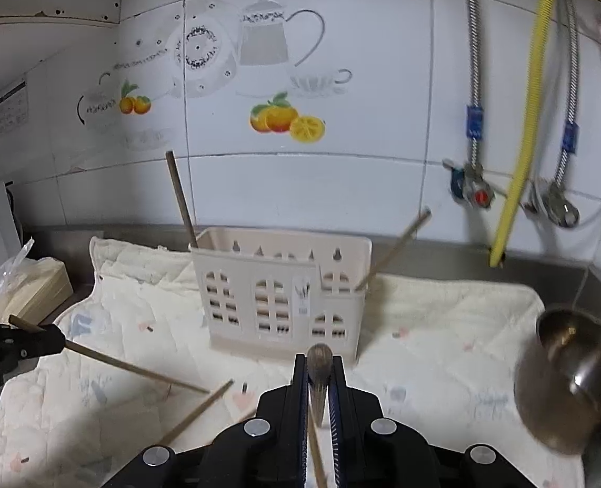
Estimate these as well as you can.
Measured from the camera, the closer of the spot at pixel (393, 439) and the spot at pixel (112, 123) is the spot at pixel (393, 439).
The 3D distance between the spot at pixel (426, 40) and the spot at pixel (94, 318) comes to 0.611 m.
Seen from the camera, the spot at pixel (475, 424) lies at a depth of 0.269 m.
The distance from the camera to the spot at pixel (195, 140) minus the distance to the spot at pixel (396, 59) comes out to 0.093 m.
In the real scene, the spot at pixel (112, 123) and the spot at pixel (396, 59) are separated by 0.436 m, point to point.
The spot at pixel (426, 40) has a depth from the camera of 0.326 m.
